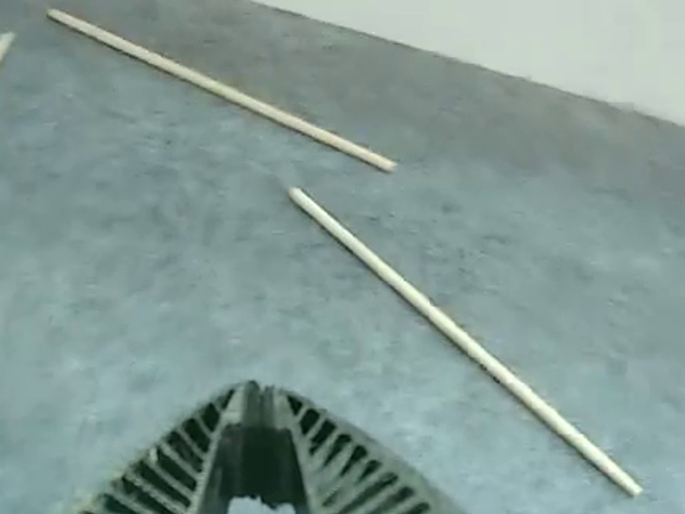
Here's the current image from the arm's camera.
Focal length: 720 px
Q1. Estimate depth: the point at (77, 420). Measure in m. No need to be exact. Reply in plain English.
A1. Along the camera's viewing axis, the point at (77, 420) is 0.23 m out.

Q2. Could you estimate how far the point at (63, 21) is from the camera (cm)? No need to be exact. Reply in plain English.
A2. The point at (63, 21) has a depth from the camera of 37 cm.

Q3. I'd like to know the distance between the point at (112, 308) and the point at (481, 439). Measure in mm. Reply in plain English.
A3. The real-world distance between the point at (112, 308) and the point at (481, 439) is approximately 148 mm.

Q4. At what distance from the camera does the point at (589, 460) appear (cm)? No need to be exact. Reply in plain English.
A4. The camera is separated from the point at (589, 460) by 29 cm.

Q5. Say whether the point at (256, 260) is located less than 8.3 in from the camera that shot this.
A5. No

